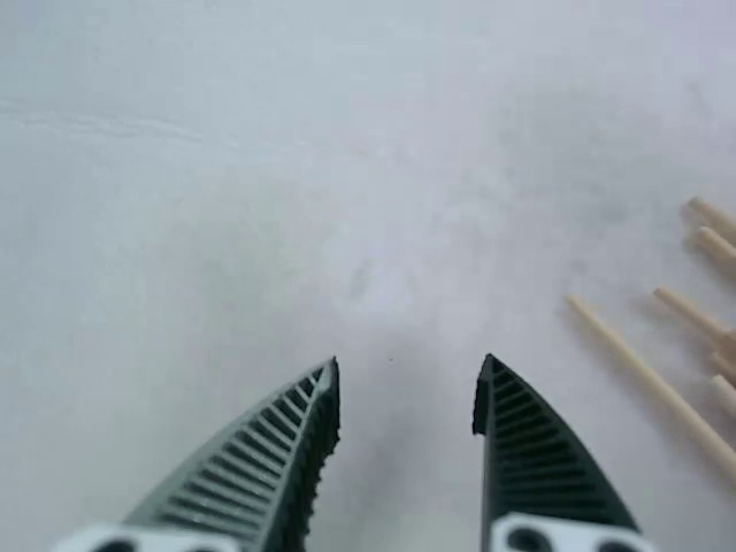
### Of the point at (x=309, y=201) and the point at (x=689, y=265), which lies nearer to the camera?
point at (x=689, y=265)

### Between the point at (x=24, y=147) and the point at (x=54, y=397), which is nearer the lens?
point at (x=54, y=397)

### From the camera, how far is the point at (x=209, y=298)? Answer in cm.
17.9

### I'd like the distance from the camera to the point at (x=239, y=412). Answer in cm.
16.3

### What depth does the camera see the point at (x=190, y=89) at? Answer in cm.
21.3

### I'm wondering how far the point at (x=689, y=265) is from the point at (x=190, y=89). Answer in cm.
18.8

### Any idea how far the point at (x=24, y=147) is from the point at (x=309, y=201)? Answer in cm.
13.2

